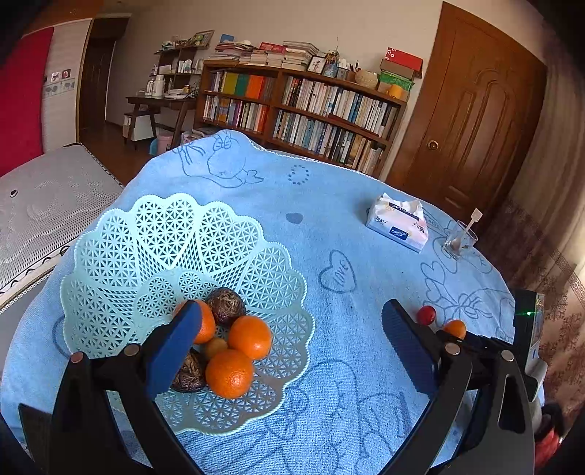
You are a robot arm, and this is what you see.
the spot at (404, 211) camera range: 40.6 centimetres
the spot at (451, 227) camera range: 54.2 centimetres
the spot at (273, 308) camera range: 21.4 centimetres
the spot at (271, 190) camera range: 43.0 centimetres
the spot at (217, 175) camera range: 36.6 centimetres
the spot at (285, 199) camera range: 41.6 centimetres
